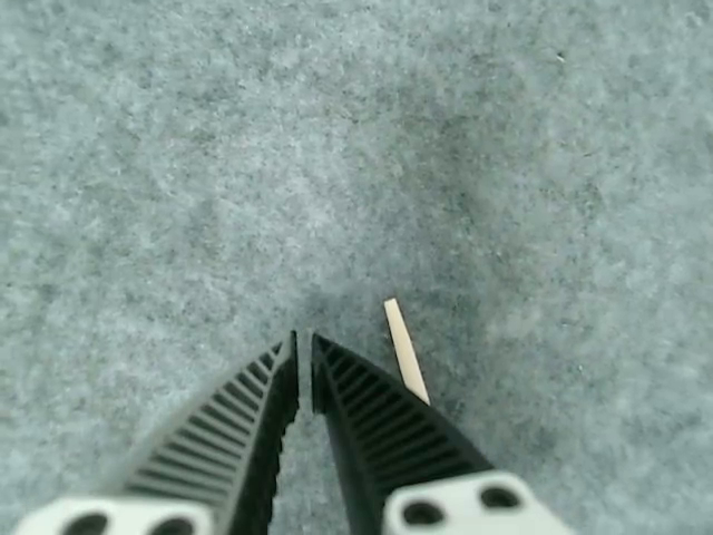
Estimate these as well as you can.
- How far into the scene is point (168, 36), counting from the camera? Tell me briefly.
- The z-distance from the camera to point (168, 36) is 6.8 in.
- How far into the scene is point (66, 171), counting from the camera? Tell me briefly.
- The z-distance from the camera to point (66, 171) is 6.7 in.
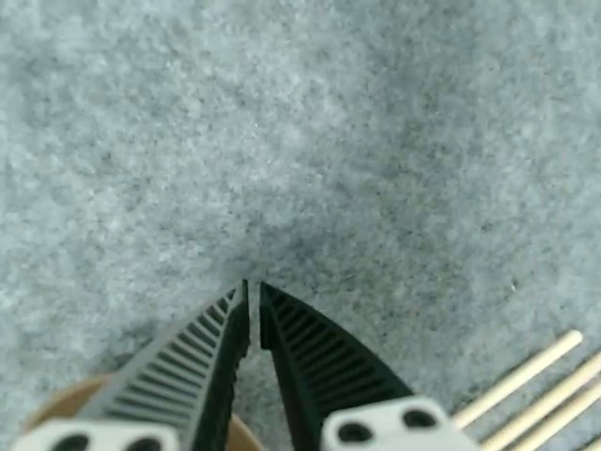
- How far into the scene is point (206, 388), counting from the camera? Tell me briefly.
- The z-distance from the camera to point (206, 388) is 3.3 in.
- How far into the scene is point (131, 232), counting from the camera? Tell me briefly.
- The z-distance from the camera to point (131, 232) is 4.9 in.
